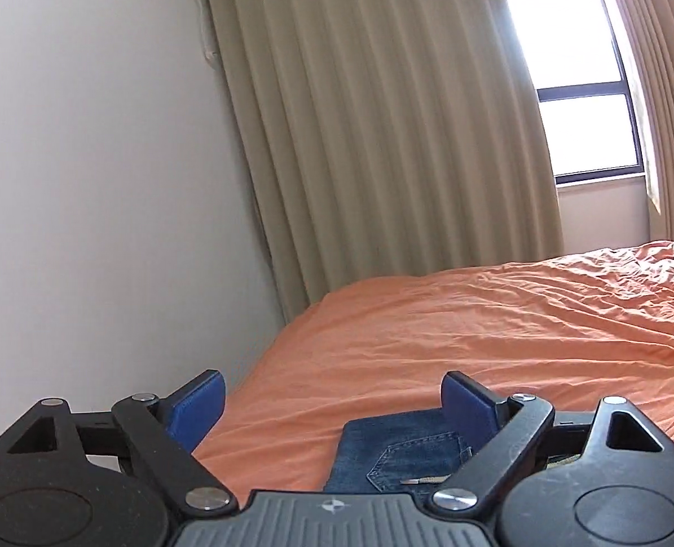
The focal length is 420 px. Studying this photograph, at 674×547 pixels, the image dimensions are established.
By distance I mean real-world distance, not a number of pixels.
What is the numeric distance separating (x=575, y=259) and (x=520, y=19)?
1300 millimetres

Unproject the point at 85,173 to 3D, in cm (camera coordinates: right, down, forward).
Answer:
(-71.9, -28.9, 104.7)

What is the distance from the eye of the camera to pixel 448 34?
1595 millimetres

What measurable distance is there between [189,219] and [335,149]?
736mm

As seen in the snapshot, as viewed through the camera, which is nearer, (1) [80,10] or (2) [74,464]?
(2) [74,464]

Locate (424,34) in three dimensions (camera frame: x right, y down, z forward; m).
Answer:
(0.383, -1.041, 1.617)

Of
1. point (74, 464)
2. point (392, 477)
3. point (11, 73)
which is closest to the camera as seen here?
point (74, 464)

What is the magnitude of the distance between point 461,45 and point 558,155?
72.0 cm

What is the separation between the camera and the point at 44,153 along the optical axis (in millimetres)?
905

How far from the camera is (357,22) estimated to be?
1670 millimetres

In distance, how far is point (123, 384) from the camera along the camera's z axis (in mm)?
1063

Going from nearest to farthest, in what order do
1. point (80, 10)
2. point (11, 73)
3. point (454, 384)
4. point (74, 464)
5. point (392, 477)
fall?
point (74, 464), point (454, 384), point (392, 477), point (11, 73), point (80, 10)

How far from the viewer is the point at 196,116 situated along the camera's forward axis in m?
1.648

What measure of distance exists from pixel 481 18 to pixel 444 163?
691 mm

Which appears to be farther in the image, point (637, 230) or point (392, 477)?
point (637, 230)

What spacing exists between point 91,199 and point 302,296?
1.174m

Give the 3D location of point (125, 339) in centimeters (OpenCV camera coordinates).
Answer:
(-60.7, 19.0, 111.1)

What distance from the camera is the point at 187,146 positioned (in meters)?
1.565

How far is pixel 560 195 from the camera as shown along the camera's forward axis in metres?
1.767

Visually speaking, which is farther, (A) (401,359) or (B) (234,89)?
(B) (234,89)

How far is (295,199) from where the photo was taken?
1.969 meters

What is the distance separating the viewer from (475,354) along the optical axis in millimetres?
783

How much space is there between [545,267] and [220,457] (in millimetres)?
1014
